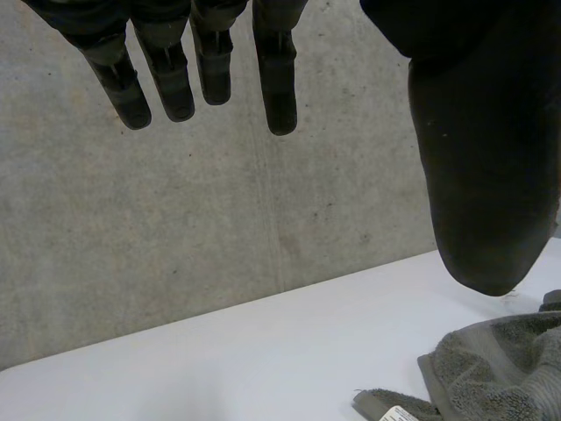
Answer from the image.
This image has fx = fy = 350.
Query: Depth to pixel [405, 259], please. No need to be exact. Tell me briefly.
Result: Pixel [405, 259] appears at a camera distance of 82 centimeters.
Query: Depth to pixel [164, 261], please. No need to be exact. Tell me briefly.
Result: Pixel [164, 261] appears at a camera distance of 66 centimeters.
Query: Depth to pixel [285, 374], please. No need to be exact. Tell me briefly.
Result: Pixel [285, 374] appears at a camera distance of 49 centimeters.
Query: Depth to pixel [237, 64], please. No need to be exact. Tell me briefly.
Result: Pixel [237, 64] appears at a camera distance of 65 centimeters.
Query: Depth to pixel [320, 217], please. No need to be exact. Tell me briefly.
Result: Pixel [320, 217] appears at a camera distance of 75 centimeters.
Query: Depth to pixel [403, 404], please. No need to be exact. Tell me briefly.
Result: Pixel [403, 404] appears at a camera distance of 38 centimeters.
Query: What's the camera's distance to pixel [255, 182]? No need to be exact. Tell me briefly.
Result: The scene depth at pixel [255, 182] is 69 centimeters.
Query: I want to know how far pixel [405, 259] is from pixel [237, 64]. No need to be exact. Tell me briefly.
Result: The straight-line distance between pixel [405, 259] and pixel [237, 64] is 57 centimeters.
